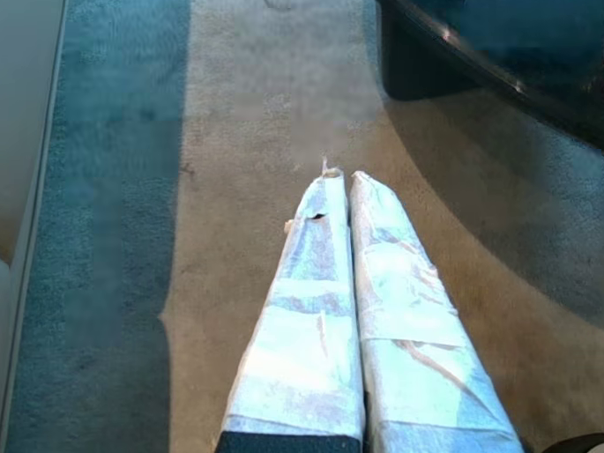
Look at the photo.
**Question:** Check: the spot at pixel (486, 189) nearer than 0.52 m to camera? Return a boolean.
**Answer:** false

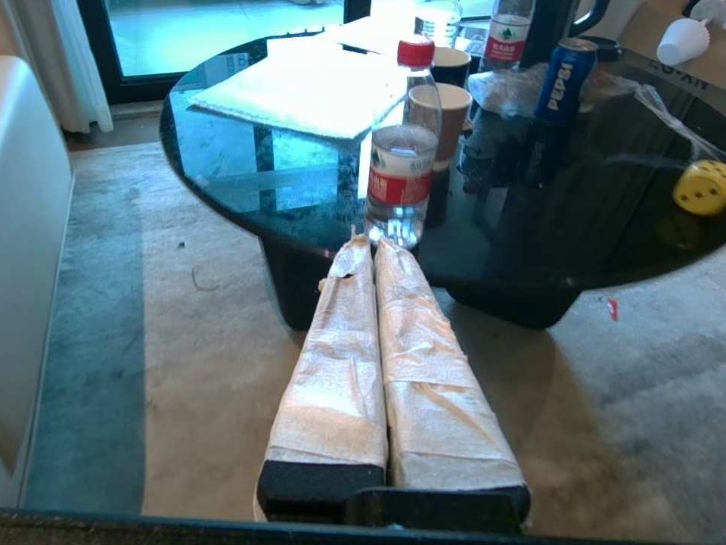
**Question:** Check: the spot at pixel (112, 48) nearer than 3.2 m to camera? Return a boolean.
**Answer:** true

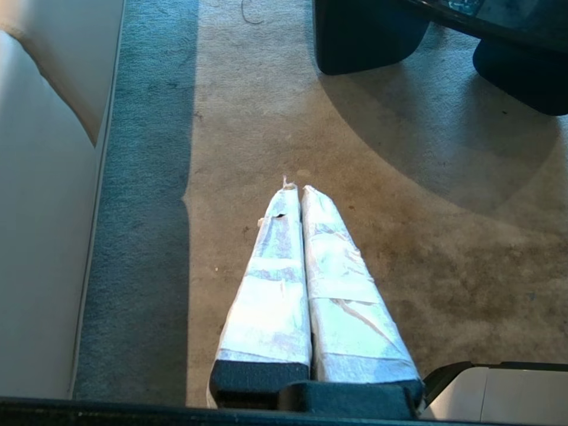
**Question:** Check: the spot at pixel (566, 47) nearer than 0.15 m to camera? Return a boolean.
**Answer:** false

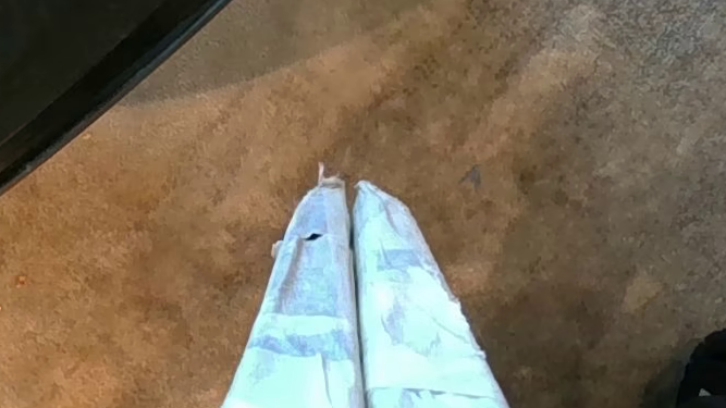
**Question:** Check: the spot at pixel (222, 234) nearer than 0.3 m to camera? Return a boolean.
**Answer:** false

